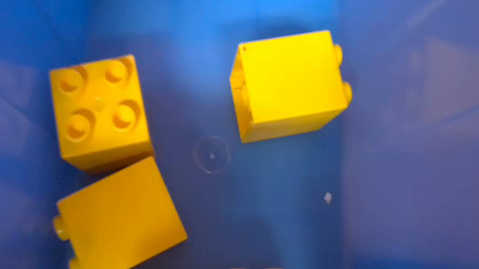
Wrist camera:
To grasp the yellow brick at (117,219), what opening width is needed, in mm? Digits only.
38
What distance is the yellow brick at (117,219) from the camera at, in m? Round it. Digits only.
0.13
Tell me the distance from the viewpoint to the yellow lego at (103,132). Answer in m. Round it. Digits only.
0.13
